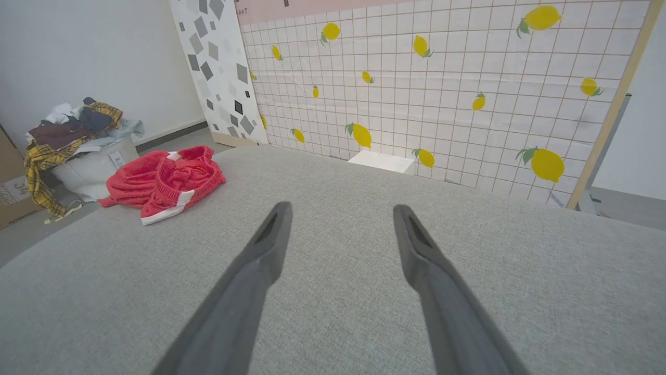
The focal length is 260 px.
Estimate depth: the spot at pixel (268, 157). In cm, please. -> 52.0 centimeters
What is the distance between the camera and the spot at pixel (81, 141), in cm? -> 108.0 centimeters
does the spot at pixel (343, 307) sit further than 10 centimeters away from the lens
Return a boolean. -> True
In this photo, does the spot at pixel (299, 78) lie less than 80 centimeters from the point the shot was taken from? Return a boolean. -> False
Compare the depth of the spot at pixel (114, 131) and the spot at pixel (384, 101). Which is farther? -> The spot at pixel (114, 131)
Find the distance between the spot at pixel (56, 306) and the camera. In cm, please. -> 25.3 centimeters
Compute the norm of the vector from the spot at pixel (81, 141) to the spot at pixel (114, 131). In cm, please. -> 14.5 centimeters
